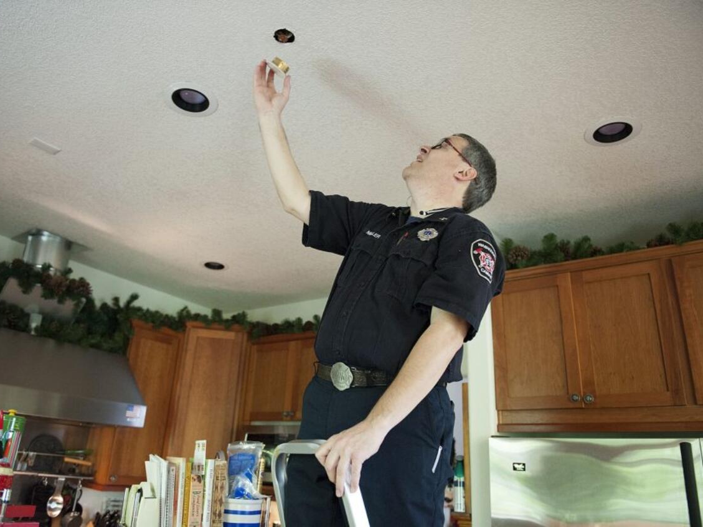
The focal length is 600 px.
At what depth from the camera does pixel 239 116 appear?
255 cm

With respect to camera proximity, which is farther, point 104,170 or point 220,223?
point 220,223

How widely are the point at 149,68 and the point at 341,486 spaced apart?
1929 mm

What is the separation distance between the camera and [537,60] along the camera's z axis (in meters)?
2.11

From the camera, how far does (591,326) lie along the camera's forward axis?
2.97 meters

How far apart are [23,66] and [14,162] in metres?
0.87

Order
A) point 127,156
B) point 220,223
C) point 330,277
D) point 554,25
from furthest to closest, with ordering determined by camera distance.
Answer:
1. point 330,277
2. point 220,223
3. point 127,156
4. point 554,25

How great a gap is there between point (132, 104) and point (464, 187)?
1.63m

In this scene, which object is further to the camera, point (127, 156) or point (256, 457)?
point (127, 156)

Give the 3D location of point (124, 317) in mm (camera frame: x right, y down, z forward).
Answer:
(-1594, 376, 4165)

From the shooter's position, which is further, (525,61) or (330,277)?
(330,277)

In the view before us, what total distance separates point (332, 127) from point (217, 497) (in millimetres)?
1553

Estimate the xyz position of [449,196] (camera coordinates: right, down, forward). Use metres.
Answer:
(0.25, -0.17, 1.52)

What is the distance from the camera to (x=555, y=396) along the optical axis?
295cm

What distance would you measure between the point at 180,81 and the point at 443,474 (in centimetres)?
187

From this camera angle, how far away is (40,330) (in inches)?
145

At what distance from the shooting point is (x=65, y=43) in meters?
2.19

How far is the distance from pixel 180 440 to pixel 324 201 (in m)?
3.22

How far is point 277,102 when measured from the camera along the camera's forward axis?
1.81 m

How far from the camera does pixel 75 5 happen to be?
78.9 inches

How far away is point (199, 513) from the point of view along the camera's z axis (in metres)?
2.11

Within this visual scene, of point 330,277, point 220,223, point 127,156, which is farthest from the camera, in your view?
point 330,277

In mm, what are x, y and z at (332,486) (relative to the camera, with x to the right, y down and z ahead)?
(-35, 405, 1082)
